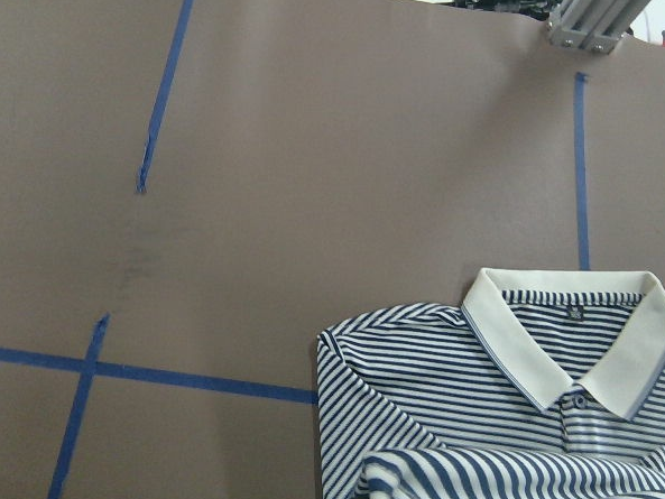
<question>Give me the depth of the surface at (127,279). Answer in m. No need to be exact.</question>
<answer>0.43</answer>
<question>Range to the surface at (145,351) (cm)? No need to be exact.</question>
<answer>41</answer>
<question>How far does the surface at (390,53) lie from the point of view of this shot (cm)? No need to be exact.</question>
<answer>52</answer>
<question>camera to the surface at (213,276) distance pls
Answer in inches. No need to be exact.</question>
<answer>17</answer>
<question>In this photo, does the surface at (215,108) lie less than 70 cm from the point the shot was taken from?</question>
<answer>yes</answer>
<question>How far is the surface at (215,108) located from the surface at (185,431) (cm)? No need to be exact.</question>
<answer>28</answer>
